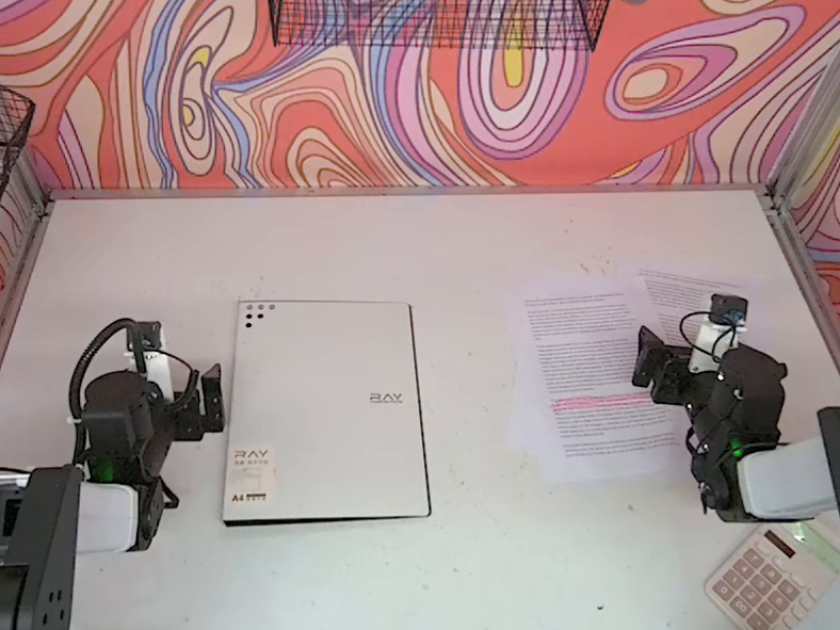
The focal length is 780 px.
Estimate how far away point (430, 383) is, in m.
1.015
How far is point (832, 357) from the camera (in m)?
1.051
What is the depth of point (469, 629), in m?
0.824
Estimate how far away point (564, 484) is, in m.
0.927
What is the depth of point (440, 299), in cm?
110.0
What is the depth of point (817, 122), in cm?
117.0
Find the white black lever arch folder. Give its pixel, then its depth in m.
(324, 408), 0.996 m
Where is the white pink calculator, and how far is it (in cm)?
(781, 569), 83.9 cm
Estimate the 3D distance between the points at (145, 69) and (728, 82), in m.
0.847
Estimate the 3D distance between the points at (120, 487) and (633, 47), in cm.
88.2
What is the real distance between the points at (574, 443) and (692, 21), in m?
0.596
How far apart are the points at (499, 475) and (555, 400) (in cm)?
13.6
